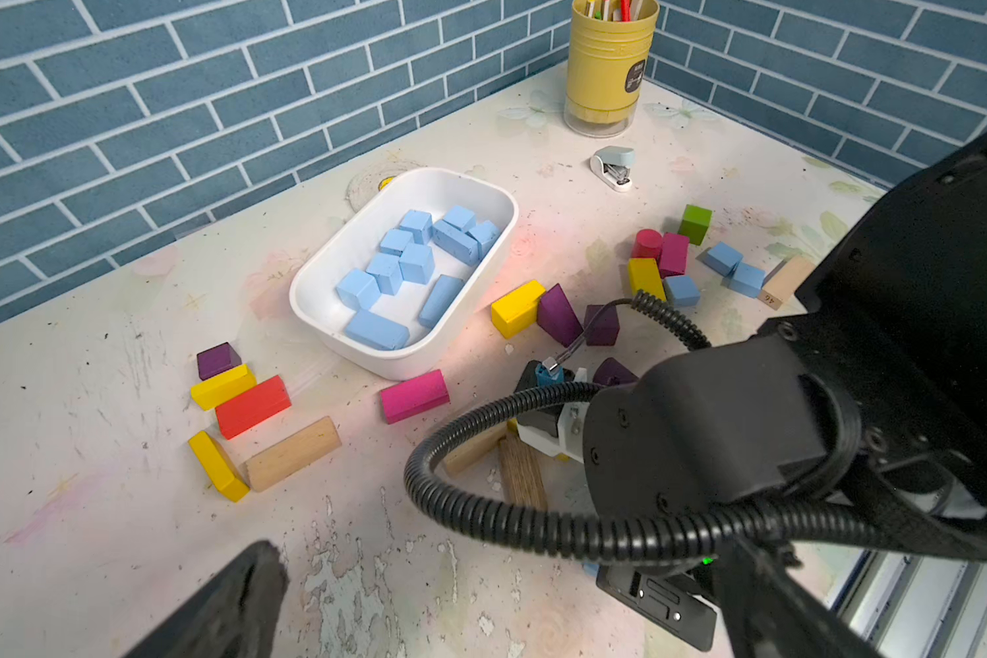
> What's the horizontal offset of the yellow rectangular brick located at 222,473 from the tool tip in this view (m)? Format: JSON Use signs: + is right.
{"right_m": -0.221}
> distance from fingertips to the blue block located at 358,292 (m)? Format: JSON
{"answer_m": 0.394}
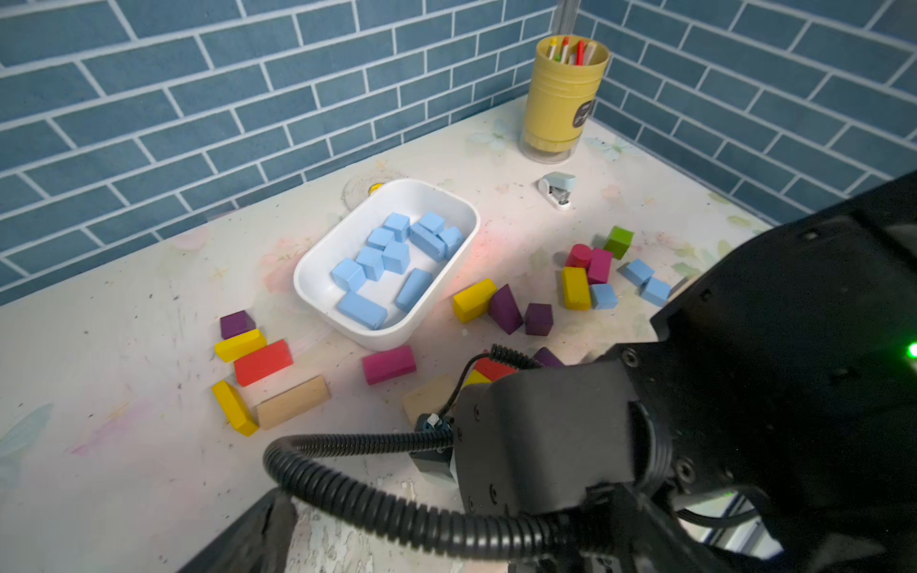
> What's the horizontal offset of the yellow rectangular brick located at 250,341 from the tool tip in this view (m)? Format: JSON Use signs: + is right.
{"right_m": -0.237}
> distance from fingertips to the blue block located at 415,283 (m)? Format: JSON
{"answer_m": 0.356}
